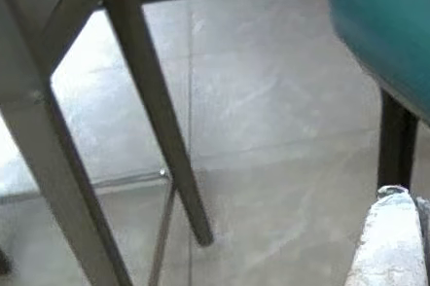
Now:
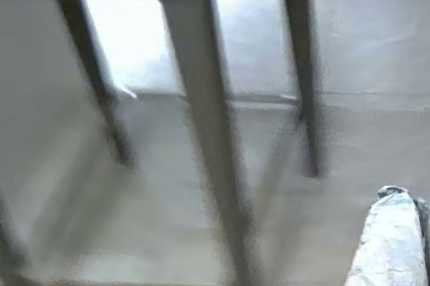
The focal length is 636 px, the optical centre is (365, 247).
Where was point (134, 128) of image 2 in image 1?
[6, 235]
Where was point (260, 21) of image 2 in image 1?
[121, 100]
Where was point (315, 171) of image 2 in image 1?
[204, 239]
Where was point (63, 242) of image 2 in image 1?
out of view
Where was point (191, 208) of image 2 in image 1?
out of view
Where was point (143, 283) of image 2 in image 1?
out of view
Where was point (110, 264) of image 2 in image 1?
out of view
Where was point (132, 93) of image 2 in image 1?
out of view
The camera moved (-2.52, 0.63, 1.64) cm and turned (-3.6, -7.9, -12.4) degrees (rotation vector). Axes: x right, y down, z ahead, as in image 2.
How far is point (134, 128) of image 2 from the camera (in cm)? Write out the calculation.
In image 1: (6, 235)
Lens distortion: small
Without the rotation = (6, 235) rotated by (3.6, 7.9, 12.4) degrees = (126, 134)
Shift in x = 126 - 134 = -8 px, too small to triangulate
Depth by eye ≈ 132.7 cm
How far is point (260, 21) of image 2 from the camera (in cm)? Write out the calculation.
In image 1: (121, 100)
Lens distortion: small
Without the rotation = (121, 100) rotated by (3.6, 7.9, 12.4) degrees = (253, 25)
Shift in x = 253 - 260 = -7 px, too small to triangulate
Depth by eye ≈ 171.2 cm
